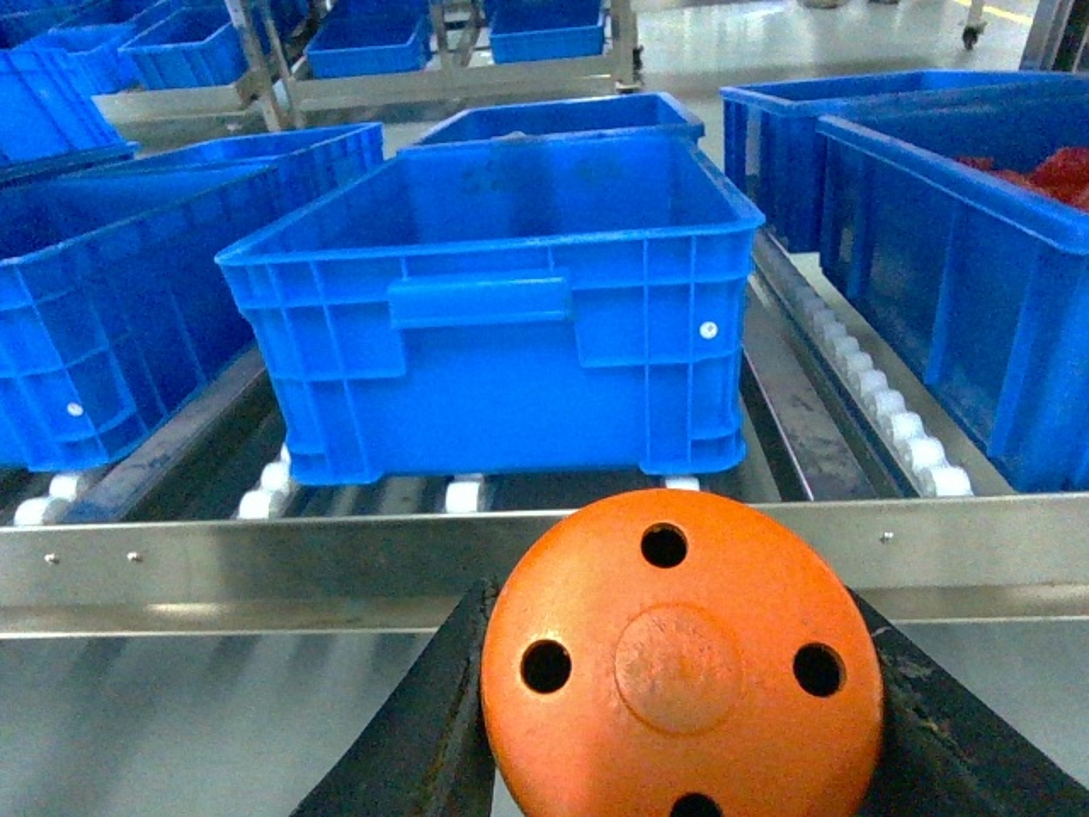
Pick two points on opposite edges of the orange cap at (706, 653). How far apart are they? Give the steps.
Real size ≈ 4.3 cm
Edge pixels: (484, 653), (875, 653)
Size in the image = 875 − 484 = 391 px
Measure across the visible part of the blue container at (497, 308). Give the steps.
Real size ≈ 30.1 cm
Edge pixels: (247, 317), (742, 301)
Size in the image = √((742 − 247)² + (317 − 301)²) = 495 px
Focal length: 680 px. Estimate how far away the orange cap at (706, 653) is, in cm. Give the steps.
Depth = focal length × real size / size in the image = 680 × 4.3 / 391 = 7.5 cm
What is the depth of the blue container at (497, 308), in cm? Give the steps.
Depth = focal length × real size / size in the image = 680 × 30.1 / 495 = 41.3 cm
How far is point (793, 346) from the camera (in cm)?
74.1
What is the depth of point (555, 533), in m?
0.09
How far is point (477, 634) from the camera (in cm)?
7.9
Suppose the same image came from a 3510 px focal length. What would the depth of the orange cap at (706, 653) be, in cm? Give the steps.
Depth = focal length × real size / size in the image = 3510 × 4.3 / 391 = 38.6 cm
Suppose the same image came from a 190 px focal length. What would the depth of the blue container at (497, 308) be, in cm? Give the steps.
Depth = focal length × real size / size in the image = 190 × 30.1 / 495 = 11.6 cm
